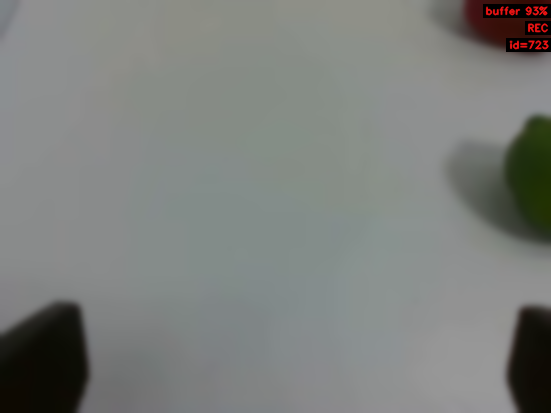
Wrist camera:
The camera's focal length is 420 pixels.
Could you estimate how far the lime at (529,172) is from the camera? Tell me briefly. Depth: 13.0 inches.
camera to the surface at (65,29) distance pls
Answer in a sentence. It's roughly 19.7 inches from the lens.
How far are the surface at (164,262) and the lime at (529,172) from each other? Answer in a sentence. I get 11.7 inches.
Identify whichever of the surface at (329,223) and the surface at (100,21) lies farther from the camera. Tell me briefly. The surface at (100,21), by depth.
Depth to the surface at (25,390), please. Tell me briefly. Roughly 3.0 inches.
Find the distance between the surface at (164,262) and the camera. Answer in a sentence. It's about 13.7 inches away.
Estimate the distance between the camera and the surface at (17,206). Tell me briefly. Roughly 14.8 inches.
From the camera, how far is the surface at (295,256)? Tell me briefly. 13.7 inches.
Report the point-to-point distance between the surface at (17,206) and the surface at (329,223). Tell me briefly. Around 10.7 inches, point to point.
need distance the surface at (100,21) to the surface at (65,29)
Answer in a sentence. It comes to 1.6 inches.
